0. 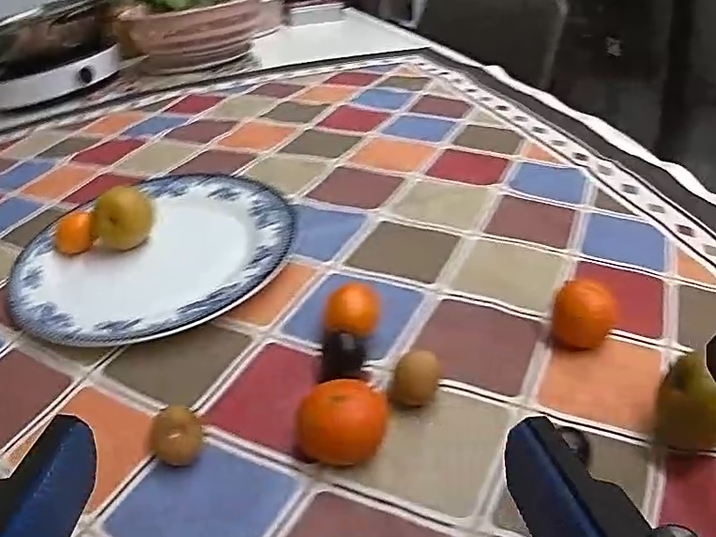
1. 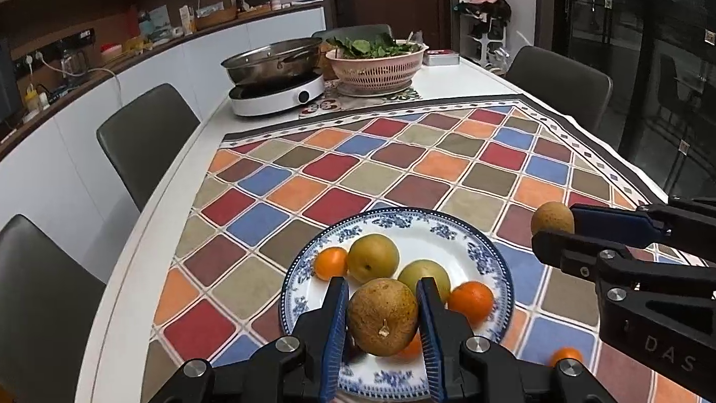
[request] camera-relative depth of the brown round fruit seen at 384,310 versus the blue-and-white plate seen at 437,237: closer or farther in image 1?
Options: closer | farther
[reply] closer
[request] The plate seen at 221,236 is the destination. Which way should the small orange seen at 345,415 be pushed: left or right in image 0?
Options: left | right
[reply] left
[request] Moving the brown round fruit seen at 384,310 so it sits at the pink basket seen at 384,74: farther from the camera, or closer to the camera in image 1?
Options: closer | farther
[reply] farther
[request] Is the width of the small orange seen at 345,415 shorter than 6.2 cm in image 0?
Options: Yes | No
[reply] Yes
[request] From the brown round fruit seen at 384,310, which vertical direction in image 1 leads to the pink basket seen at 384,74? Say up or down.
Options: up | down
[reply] up
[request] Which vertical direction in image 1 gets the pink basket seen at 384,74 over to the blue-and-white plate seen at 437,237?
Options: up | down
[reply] down
